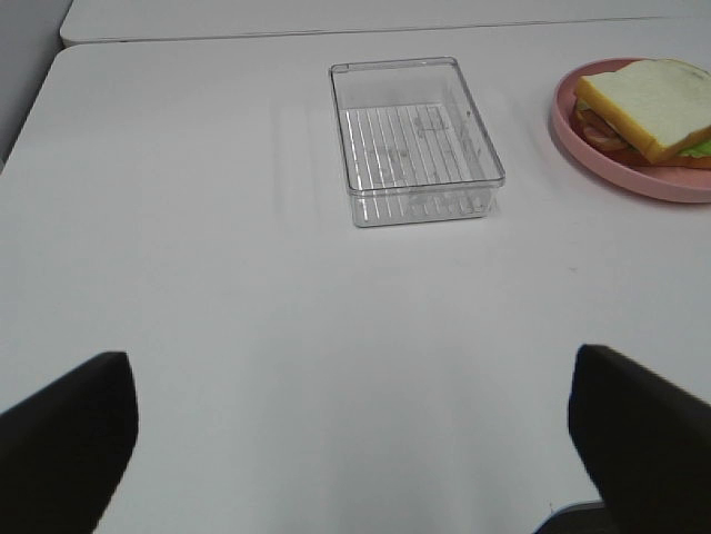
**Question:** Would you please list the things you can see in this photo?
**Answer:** There is a clear plastic container, a sandwich on a pink plate, and dark gripper fingers at the lower edges.

**Question:** Could you check if the point at (94, 373) is closer to the camera than 14 centimeters?
**Answer:** yes

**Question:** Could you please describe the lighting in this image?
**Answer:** The lighting is bright and fairly even, with soft reflections on the surface.

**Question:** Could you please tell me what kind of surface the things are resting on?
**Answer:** A smooth white tabletop.

